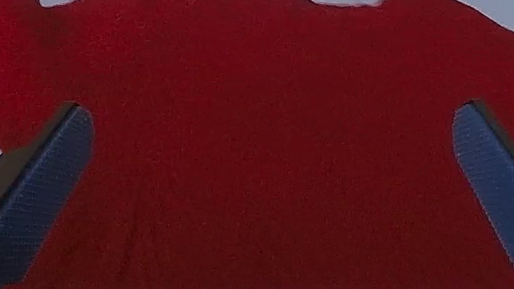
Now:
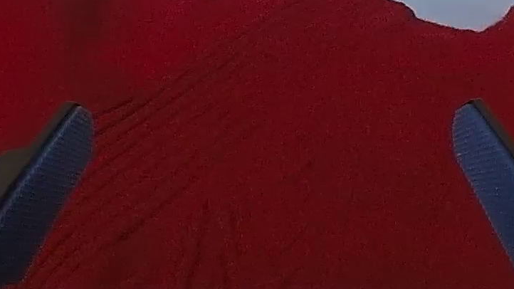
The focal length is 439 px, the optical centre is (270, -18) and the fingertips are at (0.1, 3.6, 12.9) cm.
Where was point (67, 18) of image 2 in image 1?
[39, 44]
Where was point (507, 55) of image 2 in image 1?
[409, 20]
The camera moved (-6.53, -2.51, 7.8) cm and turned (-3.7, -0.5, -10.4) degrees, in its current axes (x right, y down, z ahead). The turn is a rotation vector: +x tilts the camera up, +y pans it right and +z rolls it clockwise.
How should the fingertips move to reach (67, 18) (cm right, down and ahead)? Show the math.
In image 1: (39, 44)
Lens distortion: noticeable, but triangulation still works here
Without the rotation = (39, 44) rotated by (3.7, 0.5, 10.4) degrees = (40, -27)
Disparity in y = -27 - 18 = -45 px
Pixels from centre = -27 - (-18) = -9 px
Depth = (focal length * move down - pixels from centre * move ahead) / disparity = (439 * (-2.51) - (-9) * 7.8) / (-45) = (-1101.89 - (-70.2)) / (-45) = -1031.69 / (-45) = 22.9 cm
Right of the camera ~ -11.5 cm
Down from the camera ~ 2.1 cm
Offset = (right, down, depth) - fingertips = (-11.5, 2.1, 22.9) - (0.1, 3.6, 12.9) = (-11.6, -1.5, 10.0) cm
Between the fingers? no
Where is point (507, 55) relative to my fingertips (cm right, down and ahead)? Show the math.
In image 1: (409, 20)
Lens distortion: too large to triangulate
Depth by eye ~ 28.0 cm
Right of the camera ~ 17.1 cm
Down from the camera ~ 5.3 cm
Offset = (right, down, depth) - fingertips = (17.1, 5.3, 28.0) - (0.1, 3.6, 12.9) = (17.0, 1.7, 15.1) cm
Between the fingers? no
